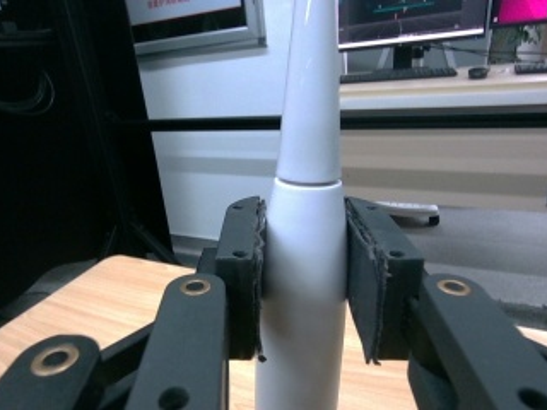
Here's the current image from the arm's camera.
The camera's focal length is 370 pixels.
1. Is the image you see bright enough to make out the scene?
Yes, it's adequately lit.
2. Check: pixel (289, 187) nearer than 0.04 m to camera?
No
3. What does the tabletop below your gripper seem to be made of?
It seems to be made of light-coloured wood or a wood-look laminate.
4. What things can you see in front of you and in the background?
I can see a tall white tapered object between my black gripper jaws, a wood-look tabletop, monitors, a keyboard and a mouse on a desk, and a framed sign or screen on the wall.
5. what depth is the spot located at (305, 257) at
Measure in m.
0.09
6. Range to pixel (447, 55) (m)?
1.42
